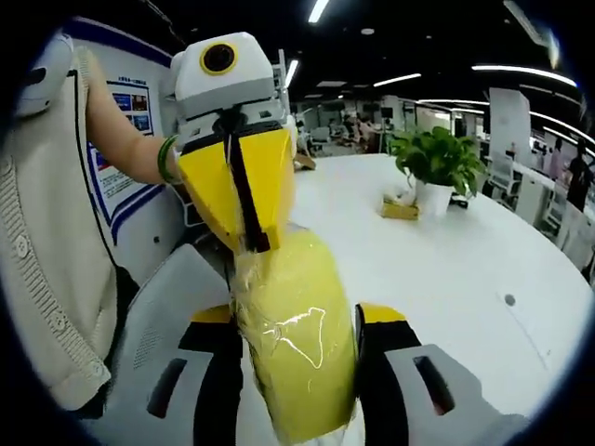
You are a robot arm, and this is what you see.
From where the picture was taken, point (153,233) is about 156 centimetres away.
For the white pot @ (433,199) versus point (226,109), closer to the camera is point (226,109).
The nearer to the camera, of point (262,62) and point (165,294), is point (262,62).
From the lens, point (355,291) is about 38 centimetres away.
